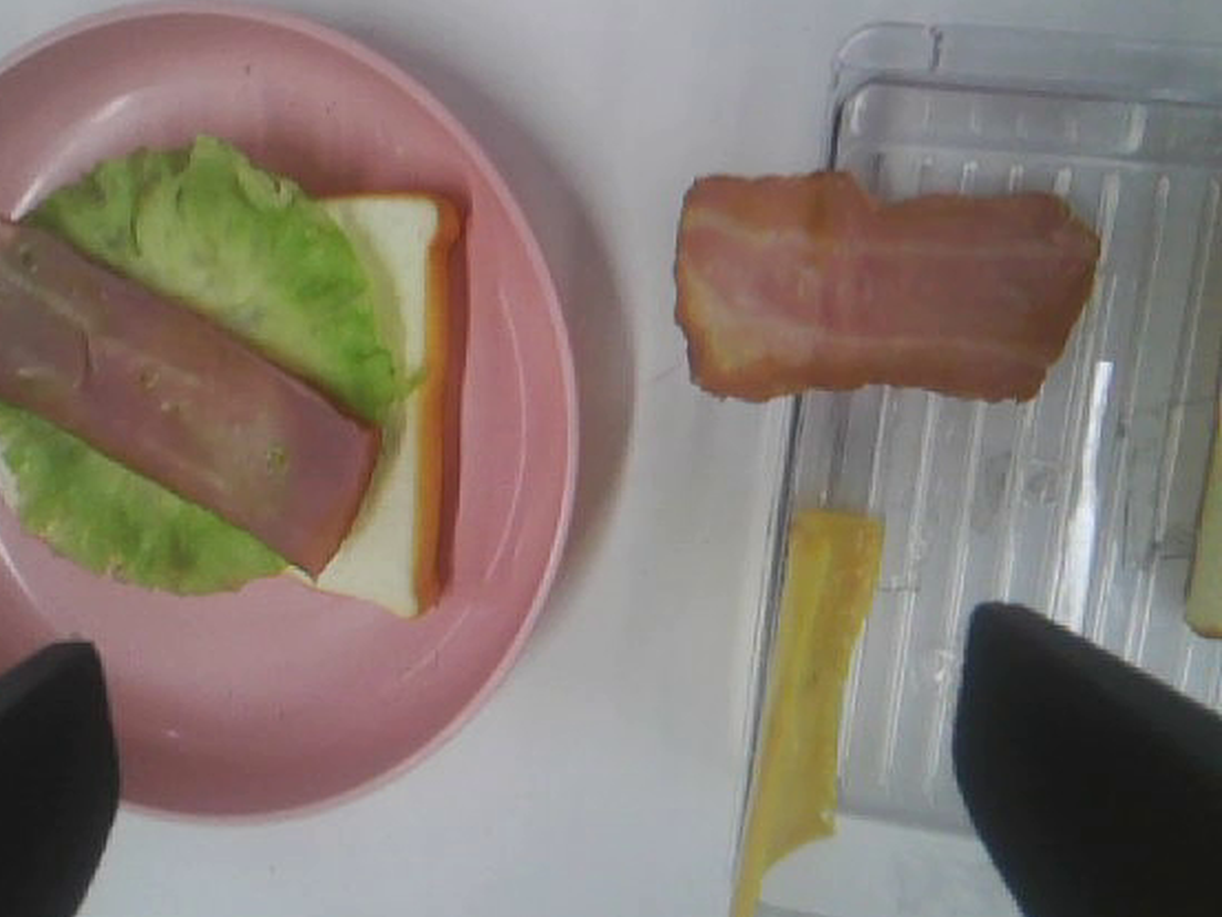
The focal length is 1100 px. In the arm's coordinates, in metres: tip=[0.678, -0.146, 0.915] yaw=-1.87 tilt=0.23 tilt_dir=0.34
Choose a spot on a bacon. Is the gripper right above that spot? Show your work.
Bacon: pixel (816, 283)
Spot straight below the gripper: (593, 413)
Gap right in the image: about 0.047 m
Gap up in the image: about 0.040 m
Image right, in the arm's axes = (cos(yaw), sin(yaw)) = (cos(-1.87), sin(-1.87)) = (-0.295, -0.956)
Image up, in the arm's axes = (-sin(yaw), cos(yaw)) = (0.956, -0.295)
Move = gap right * image right + gap up * image up = 0.047 * (-0.295, -0.956) + 0.040 * (0.956, -0.295) = (0.024, -0.057) m
Target = tip + move = (0.678, -0.146) + (0.024, -0.057) = (0.702, -0.203) m
Length of the move = sqrt(0.024^2 + (-0.057)^2) = 0.062 m
Lined up (within 0.02 m)? 0.062 >= 0.02, so no
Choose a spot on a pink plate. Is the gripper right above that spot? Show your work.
Pink plate: pixel (277, 697)
Spot straight below the gripper: (593, 413)
Gap right in the image: about -0.088 m
Gap up in the image: about -0.084 m
Image right, in the arm's axes = (cos(yaw), sin(yaw)) = (cos(-1.87), sin(-1.87)) = (-0.295, -0.956)
Image up, in the arm's axes = (-sin(yaw), cos(yaw)) = (0.956, -0.295)
Move = gap right * image right + gap up * image up = -0.088 * (-0.295, -0.956) + (-0.084) * (0.956, -0.295) = (-0.054, 0.109) m
Target = tip + move = (0.678, -0.146) + (-0.054, 0.109) = (0.624, -0.037) m
Length of the move = sqrt((-0.054)^2 + 0.109^2) = 0.122 m
Lined up (within 0.02 m)? 0.122 >= 0.02, so no
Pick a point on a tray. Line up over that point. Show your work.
Tray: pixel (1052, 504)
Spot straight below the gripper: (593, 413)
Gap right in the image: about 0.118 m
Gap up in the image: about -0.020 m
Image right, in the arm's axes = (cos(yaw), sin(yaw)) = (cos(-1.87), sin(-1.87)) = (-0.295, -0.956)
Image up, in the arm's axes = (-sin(yaw), cos(yaw)) = (0.956, -0.295)
Move = gap right * image right + gap up * image up = 0.118 * (-0.295, -0.956) + (-0.020) * (0.956, -0.295) = (-0.054, -0.107) m
Target = tip + move = (0.678, -0.146) + (-0.054, -0.107) = (0.624, -0.253) m
Length of the move = sqrt((-0.054)^2 + (-0.107)^2) = 0.120 m
Lined up already (within 0.02 m)? 0.120 >= 0.02, so no
